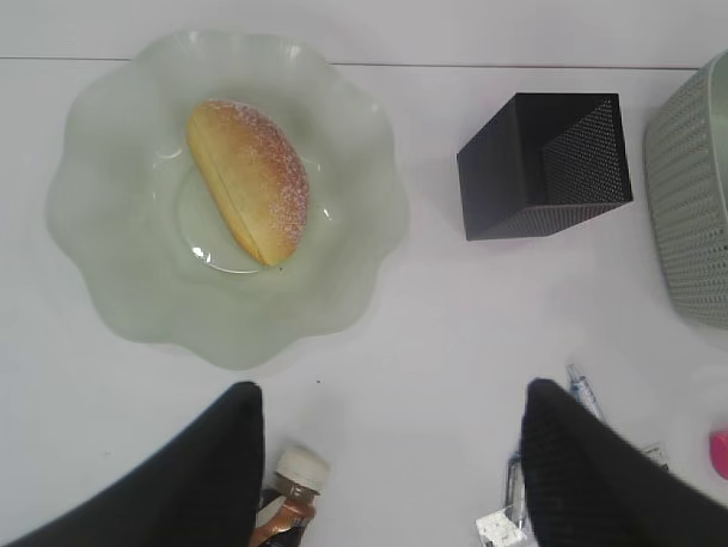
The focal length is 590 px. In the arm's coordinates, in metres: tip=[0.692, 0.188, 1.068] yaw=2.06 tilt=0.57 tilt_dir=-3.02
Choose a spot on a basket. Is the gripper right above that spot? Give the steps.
Basket: pixel (699, 204)
Where the gripper would land: (290, 379)
Offset right in the image ≈ 0.281 m
Offset up in the image ≈ 0.128 m
Image right, in the arm's axes = (cos(yaw), sin(yaw)) = (cos(2.06), sin(2.06)) = (-0.470, 0.883)
Image up, in the arm's axes = (-sin(yaw), cos(yaw)) = (-0.883, -0.470)
Move = offset right × image right + offset up × image up = 0.281 × (-0.470, 0.883) + 0.128 × (-0.883, -0.470) = (-0.245, 0.188) m
New position = tip + move = (0.692, 0.188) + (-0.245, 0.188) = (0.447, 0.376) m
Length of the move = √((-0.245)² + 0.188²) = 0.309 m
Lined up (within 0.02 m)? 0.309 ≥ 0.02, so no
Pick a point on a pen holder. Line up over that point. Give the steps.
Pen holder: pixel (544, 168)
Where the gripper would land: (290, 379)
Offset right in the image ≈ 0.192 m
Offset up in the image ≈ 0.166 m
Image right, in the arm's axes = (cos(yaw), sin(yaw)) = (cos(2.06), sin(2.06)) = (-0.470, 0.883)
Image up, in the arm's axes = (-sin(yaw), cos(yaw)) = (-0.883, -0.470)
Move = offset right × image right + offset up × image up = 0.192 × (-0.470, 0.883) + 0.166 × (-0.883, -0.470) = (-0.237, 0.092) m
New position = tip + move = (0.692, 0.188) + (-0.237, 0.092) = (0.455, 0.280) m
Length of the move = √((-0.237)² + 0.092²) = 0.254 m
Lined up already (within 0.02 m)? 0.254 ≥ 0.02, so no
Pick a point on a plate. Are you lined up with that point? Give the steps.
Plate: pixel (133, 275)
Where the gripper would land: (290, 379)
Offset right in the image ≈ -0.102 m
Offset up in the image ≈ 0.066 m
Image right, in the arm's axes = (cos(yaw), sin(yaw)) = (cos(2.06), sin(2.06)) = (-0.470, 0.883)
Image up, in the arm's axes = (-sin(yaw), cos(yaw)) = (-0.883, -0.470)
Move = offset right × image right + offset up × image up = -0.102 × (-0.470, 0.883) + 0.066 × (-0.883, -0.470) = (-0.010, -0.121) m
New position = tip + move = (0.692, 0.188) + (-0.010, -0.121) = (0.682, 0.067) m
Length of the move = √((-0.010)² + (-0.121)²) = 0.121 m
Lined up (within 0.02 m)? 0.121 ≥ 0.02, so no
